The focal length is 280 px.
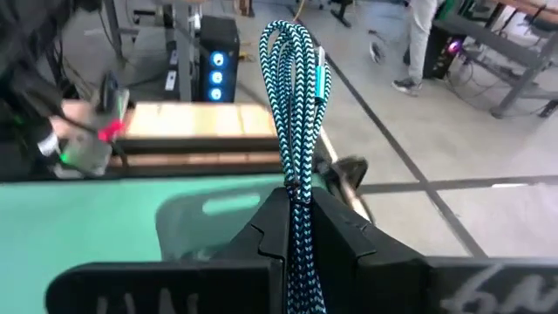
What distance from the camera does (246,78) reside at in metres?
2.35

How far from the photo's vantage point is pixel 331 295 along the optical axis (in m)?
0.08

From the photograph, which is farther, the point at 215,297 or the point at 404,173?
the point at 404,173

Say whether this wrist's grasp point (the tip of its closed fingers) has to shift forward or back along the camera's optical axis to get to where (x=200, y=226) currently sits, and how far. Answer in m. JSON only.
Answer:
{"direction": "forward", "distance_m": 0.168}

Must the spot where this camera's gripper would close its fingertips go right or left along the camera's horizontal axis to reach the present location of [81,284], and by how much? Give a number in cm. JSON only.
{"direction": "left", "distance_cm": 3.5}

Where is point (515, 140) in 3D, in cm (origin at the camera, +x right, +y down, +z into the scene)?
(190.8, -12.1, 224.8)

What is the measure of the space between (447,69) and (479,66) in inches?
18.08

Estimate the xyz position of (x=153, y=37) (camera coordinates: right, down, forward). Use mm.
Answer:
(-1042, -998, 2396)

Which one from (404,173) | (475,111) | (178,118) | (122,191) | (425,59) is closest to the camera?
(122,191)

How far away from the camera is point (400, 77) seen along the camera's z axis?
2887 mm

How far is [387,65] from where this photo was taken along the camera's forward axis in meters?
3.07

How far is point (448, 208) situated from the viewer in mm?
1561

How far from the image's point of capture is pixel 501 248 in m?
1.40

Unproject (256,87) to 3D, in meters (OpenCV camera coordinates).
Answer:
(-0.155, -0.543, 2.267)

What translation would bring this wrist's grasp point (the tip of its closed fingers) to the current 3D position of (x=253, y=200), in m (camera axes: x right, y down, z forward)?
(-0.035, 0.028, 0.192)

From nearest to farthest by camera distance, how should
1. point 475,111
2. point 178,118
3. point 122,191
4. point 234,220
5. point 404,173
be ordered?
point 234,220
point 122,191
point 178,118
point 404,173
point 475,111

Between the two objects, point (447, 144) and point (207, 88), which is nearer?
point (207, 88)

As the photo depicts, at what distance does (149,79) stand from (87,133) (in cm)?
168.0

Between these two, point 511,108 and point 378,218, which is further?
point 511,108

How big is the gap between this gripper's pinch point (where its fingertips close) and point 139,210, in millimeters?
267

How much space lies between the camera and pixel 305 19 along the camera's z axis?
3.90 m

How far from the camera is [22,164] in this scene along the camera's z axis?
30.6 centimetres

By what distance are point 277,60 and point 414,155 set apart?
2015 millimetres

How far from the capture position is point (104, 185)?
33.3 centimetres

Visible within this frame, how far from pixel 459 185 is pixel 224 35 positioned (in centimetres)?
167.6

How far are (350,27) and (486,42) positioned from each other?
5.799 feet

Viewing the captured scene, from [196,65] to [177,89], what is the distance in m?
0.20
